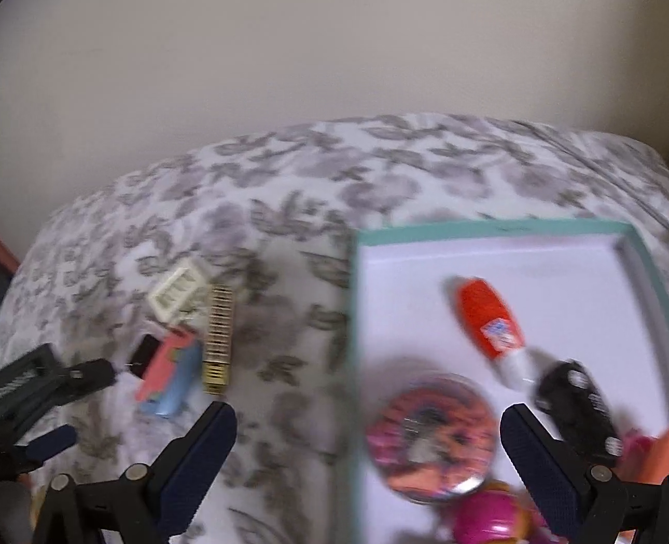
[INFO] depth at the orange glue bottle at x=490, y=324 (mm): 168
[INFO] the case at x=168, y=379 z-depth (mm): 202
[INFO] estimated depth of the teal tray at x=355, y=340 (mm): 175
